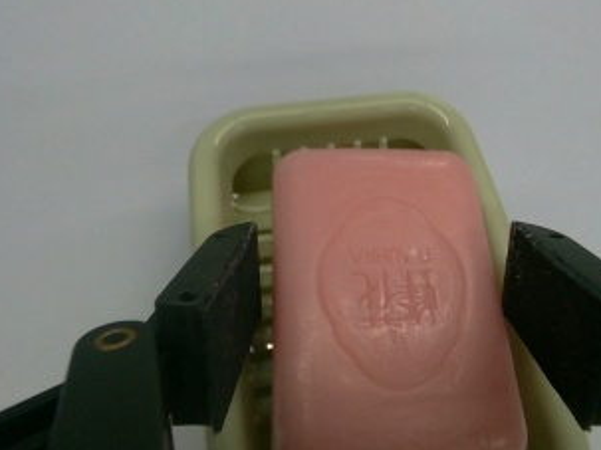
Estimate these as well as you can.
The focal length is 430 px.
(1) Can you see the pale yellow-green plastic soap dish?
Solution: yes
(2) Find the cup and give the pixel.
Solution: not found
